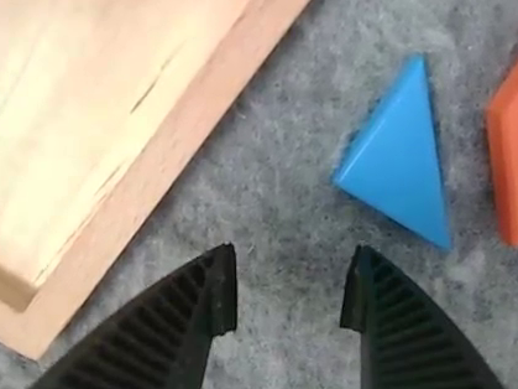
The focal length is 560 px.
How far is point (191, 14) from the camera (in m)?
0.123
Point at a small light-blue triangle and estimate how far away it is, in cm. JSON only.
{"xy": [391, 170], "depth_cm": 12.9}
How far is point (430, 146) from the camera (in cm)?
12.8
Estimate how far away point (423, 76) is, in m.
0.123
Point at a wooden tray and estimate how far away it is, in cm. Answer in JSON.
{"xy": [41, 108], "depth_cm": 12.6}
